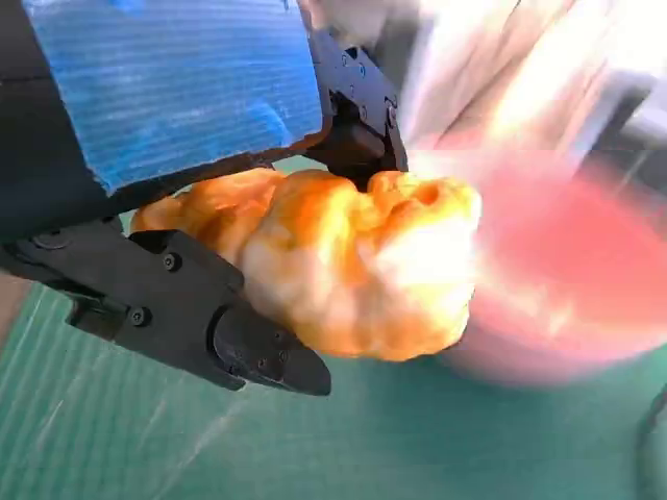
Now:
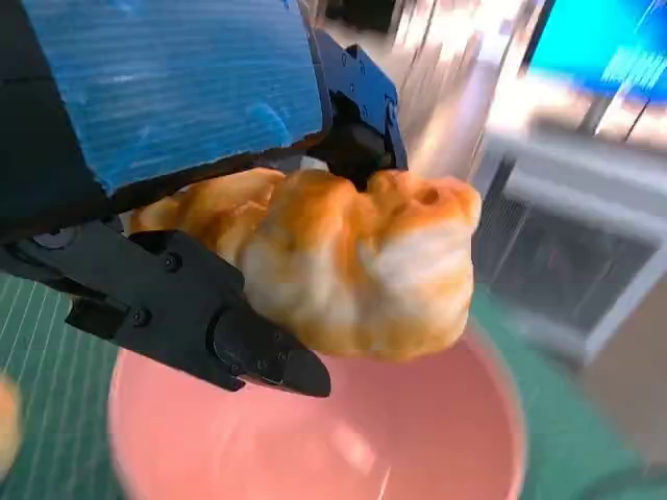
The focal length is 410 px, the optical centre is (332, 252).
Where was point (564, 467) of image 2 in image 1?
out of view
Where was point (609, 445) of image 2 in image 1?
out of view
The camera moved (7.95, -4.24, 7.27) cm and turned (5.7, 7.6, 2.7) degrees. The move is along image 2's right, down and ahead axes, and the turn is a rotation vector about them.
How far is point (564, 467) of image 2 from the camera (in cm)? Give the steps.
Match in image 1: out of view, so can't triangulate
Estimated depth ≈ 28.7 cm
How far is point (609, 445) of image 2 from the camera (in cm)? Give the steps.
Match in image 1: out of view, so can't triangulate
Estimated depth ≈ 31.1 cm
